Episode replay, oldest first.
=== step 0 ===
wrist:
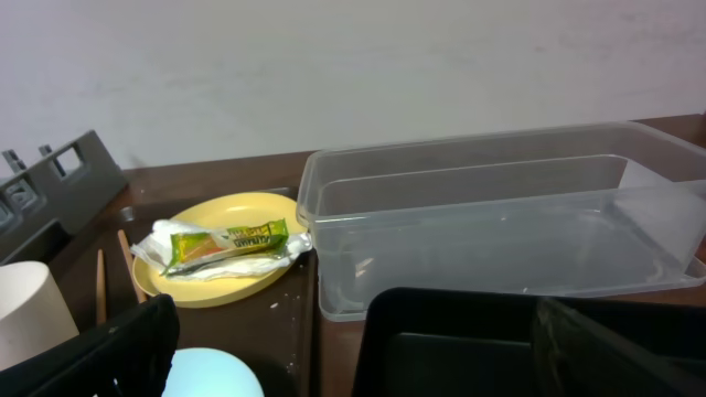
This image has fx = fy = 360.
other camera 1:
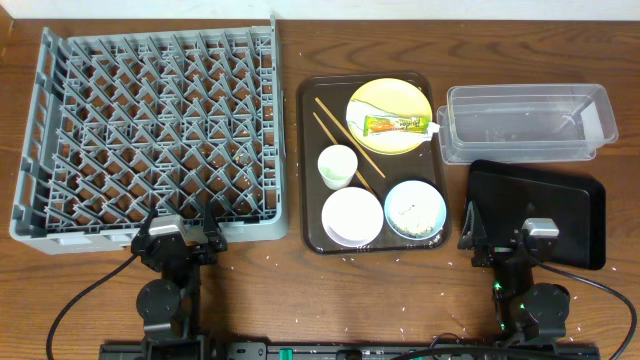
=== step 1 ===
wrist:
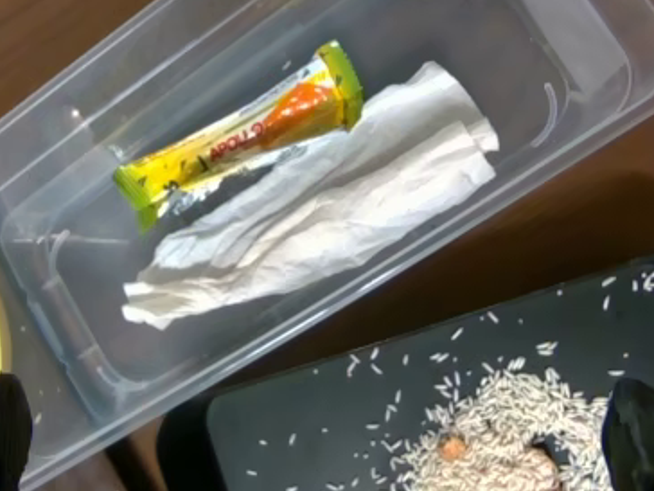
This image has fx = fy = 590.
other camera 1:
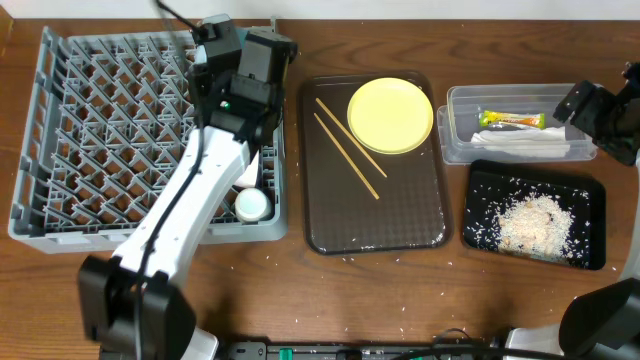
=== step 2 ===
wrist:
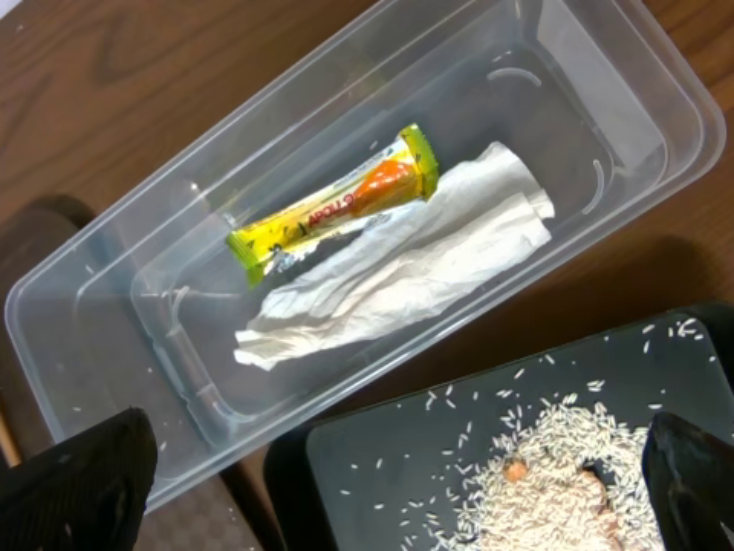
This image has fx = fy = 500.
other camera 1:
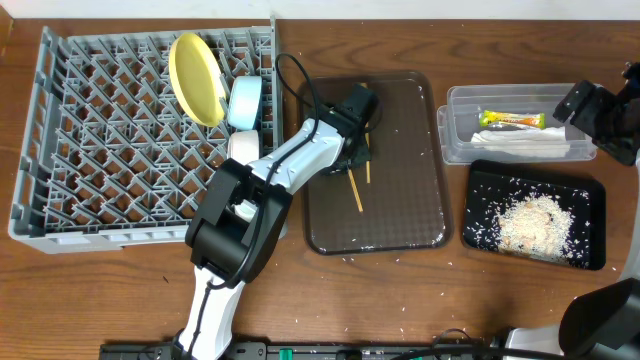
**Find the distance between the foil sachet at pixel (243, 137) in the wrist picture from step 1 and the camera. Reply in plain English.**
The camera is separated from the foil sachet at pixel (243, 137) in the wrist picture from step 1 by 28.8 centimeters.

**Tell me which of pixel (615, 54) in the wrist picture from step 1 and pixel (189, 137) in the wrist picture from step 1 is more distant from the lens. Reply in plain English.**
Comparing pixel (615, 54) in the wrist picture from step 1 with pixel (189, 137) in the wrist picture from step 1, the object at greater depth is pixel (189, 137) in the wrist picture from step 1.

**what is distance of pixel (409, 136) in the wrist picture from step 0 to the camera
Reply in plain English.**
The range from the camera to pixel (409, 136) in the wrist picture from step 0 is 62.5 centimeters.

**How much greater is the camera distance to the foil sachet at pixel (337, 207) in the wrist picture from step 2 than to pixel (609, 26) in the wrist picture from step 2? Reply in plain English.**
The additional distance from the camera to the foil sachet at pixel (337, 207) in the wrist picture from step 2, beyond pixel (609, 26) in the wrist picture from step 2, is 9.4 centimeters.

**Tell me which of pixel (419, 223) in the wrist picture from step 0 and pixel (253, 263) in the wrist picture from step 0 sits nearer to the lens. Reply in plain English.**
Between pixel (253, 263) in the wrist picture from step 0 and pixel (419, 223) in the wrist picture from step 0, the nearer to the camera turns out to be pixel (419, 223) in the wrist picture from step 0.

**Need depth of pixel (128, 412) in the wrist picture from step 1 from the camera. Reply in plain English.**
Relative to the camera, pixel (128, 412) in the wrist picture from step 1 sits at a depth of 32.7 centimeters.

